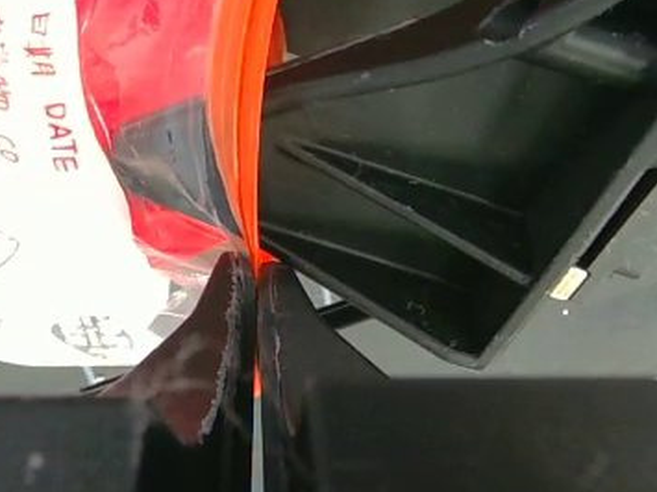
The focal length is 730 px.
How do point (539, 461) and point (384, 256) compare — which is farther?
point (384, 256)

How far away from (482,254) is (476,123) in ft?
0.07

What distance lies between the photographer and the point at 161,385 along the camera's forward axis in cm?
8.0

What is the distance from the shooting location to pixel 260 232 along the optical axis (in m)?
0.14

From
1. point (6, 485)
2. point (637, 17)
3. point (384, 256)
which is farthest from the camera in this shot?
point (384, 256)

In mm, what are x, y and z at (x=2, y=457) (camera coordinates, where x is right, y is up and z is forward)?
(-15, -10, 33)

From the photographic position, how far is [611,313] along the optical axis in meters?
0.38

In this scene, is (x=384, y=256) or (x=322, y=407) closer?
(x=322, y=407)

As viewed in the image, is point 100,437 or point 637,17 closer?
point 100,437

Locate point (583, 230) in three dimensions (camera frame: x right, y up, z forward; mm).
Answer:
(39, 3, 116)

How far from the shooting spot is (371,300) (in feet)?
0.46

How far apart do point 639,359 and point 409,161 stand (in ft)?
1.04

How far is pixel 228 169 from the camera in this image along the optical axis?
0.13m

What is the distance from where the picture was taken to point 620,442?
0.04 meters

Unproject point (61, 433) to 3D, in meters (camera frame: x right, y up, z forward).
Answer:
(-0.013, -0.009, 0.034)

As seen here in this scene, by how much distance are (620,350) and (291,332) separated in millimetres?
331

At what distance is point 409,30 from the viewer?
0.12 meters

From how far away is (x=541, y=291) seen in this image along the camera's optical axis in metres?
0.12

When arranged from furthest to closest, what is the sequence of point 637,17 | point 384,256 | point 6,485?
point 384,256 > point 637,17 > point 6,485

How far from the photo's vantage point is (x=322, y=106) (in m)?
0.12

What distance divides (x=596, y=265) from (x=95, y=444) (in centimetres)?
12.2

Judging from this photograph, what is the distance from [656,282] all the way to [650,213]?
0.883 ft

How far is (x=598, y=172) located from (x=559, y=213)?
0.039 ft
